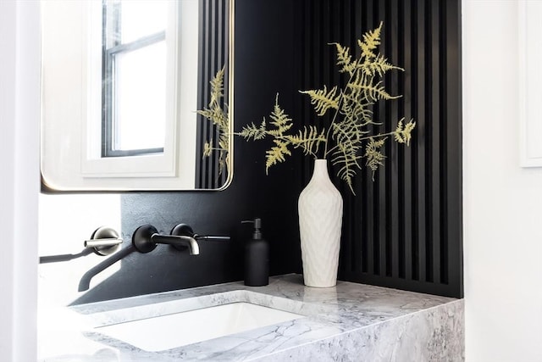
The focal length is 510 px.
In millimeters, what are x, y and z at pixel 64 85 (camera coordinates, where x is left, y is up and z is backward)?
(470, 218, -1166)

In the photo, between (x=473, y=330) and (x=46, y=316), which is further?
(x=473, y=330)

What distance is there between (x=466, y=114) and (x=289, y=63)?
0.63 m

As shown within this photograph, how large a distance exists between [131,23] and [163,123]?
26 centimetres

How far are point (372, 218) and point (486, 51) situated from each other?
550mm

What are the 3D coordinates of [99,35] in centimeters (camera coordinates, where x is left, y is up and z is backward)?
(41, 35, -123)

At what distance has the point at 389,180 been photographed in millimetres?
1480

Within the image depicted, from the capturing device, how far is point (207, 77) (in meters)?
1.45

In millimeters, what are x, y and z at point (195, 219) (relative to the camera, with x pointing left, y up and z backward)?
(212, -106, -1430)

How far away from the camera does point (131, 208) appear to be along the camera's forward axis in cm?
129

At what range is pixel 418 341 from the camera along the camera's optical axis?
3.78 feet

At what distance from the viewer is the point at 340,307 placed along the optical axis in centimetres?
121

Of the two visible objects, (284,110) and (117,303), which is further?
(284,110)

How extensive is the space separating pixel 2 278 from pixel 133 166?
87 cm

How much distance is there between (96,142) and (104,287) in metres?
0.35

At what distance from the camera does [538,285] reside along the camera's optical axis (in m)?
1.20

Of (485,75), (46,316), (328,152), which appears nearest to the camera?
(46,316)

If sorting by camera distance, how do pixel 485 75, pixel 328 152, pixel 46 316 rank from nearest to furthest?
pixel 46 316, pixel 485 75, pixel 328 152

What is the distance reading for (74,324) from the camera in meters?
1.05

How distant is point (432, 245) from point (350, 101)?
506mm

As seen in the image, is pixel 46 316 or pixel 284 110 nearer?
pixel 46 316

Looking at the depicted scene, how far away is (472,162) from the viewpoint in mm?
1326

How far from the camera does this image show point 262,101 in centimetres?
162
